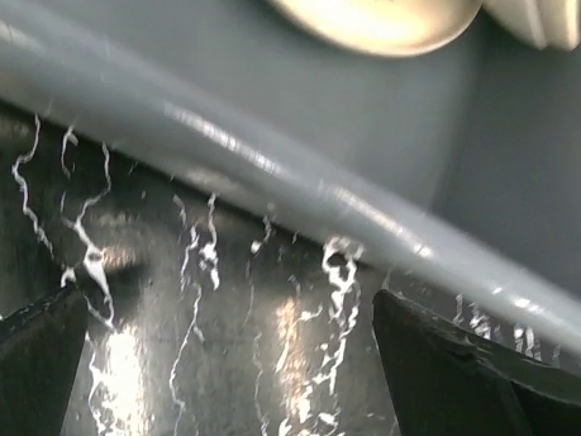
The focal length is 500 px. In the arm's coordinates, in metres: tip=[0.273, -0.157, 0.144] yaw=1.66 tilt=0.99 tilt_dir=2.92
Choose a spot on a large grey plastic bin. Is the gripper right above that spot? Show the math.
Large grey plastic bin: pixel (513, 231)
Spot straight below the gripper: (129, 281)
Error right in the image ≈ 0.197 m
Error up in the image ≈ 0.031 m
Image right, in the arm's axes = (cos(yaw), sin(yaw)) = (cos(1.66), sin(1.66)) = (-0.089, 0.996)
Image up, in the arm's axes = (-sin(yaw), cos(yaw)) = (-0.996, -0.089)
Move = error right * image right + error up * image up = 0.197 * (-0.089, 0.996) + 0.031 * (-0.996, -0.089) = (-0.048, 0.193) m
Target = tip + move = (0.273, -0.157) + (-0.048, 0.193) = (0.225, 0.036) m
Length of the move = sqrt((-0.048)^2 + 0.193^2) = 0.199 m
Lined up (within 0.02 m)? 0.199 >= 0.02, so no
